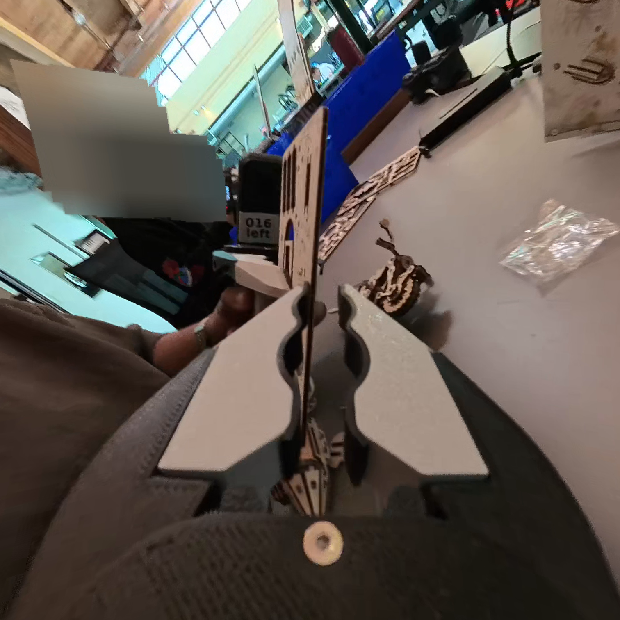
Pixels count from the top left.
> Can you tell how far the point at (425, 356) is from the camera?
9.1 cm.
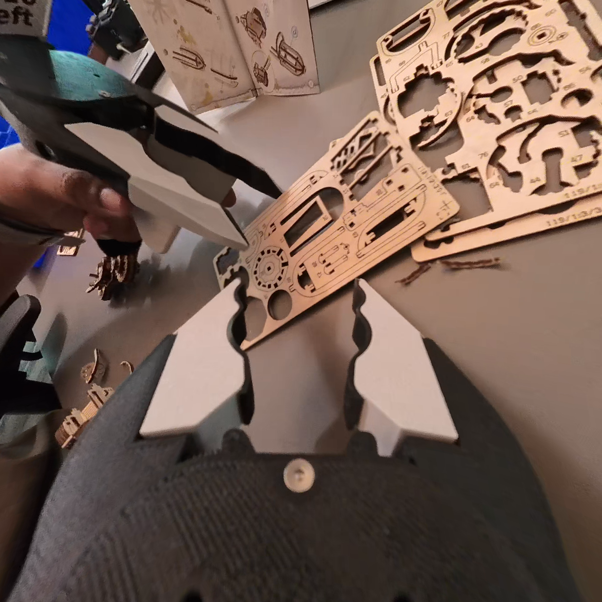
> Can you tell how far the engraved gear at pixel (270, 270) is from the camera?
18.7 cm.
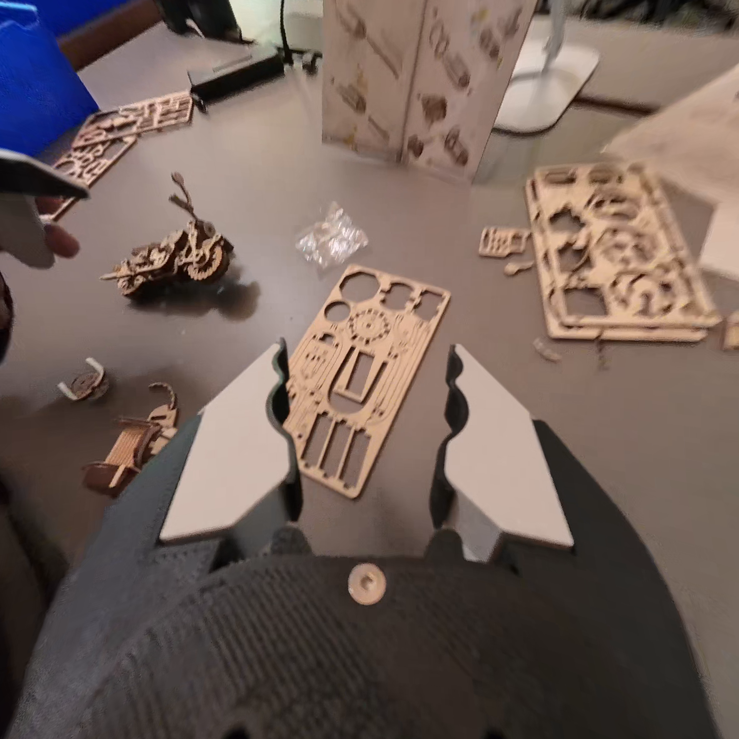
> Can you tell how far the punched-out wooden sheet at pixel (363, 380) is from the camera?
22.2 cm.
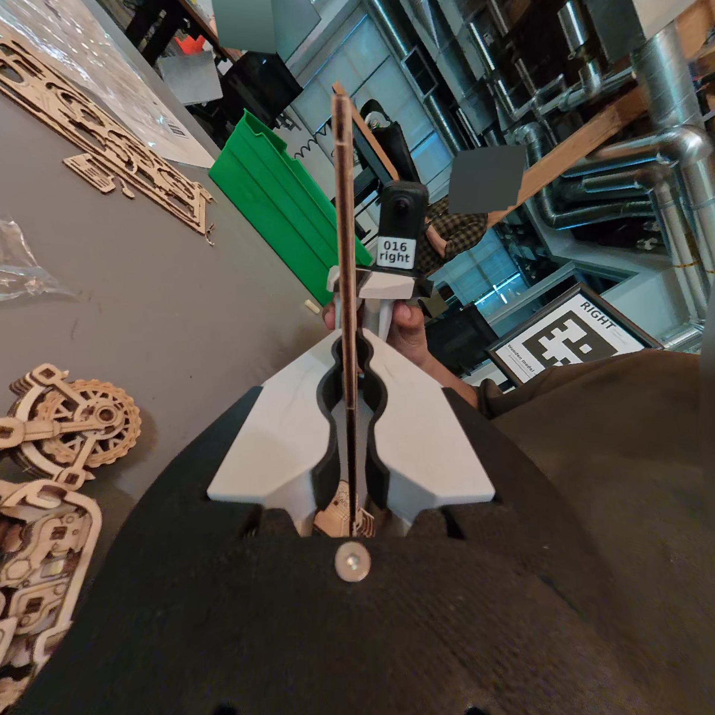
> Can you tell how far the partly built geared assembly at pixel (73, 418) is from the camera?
10.5 cm.
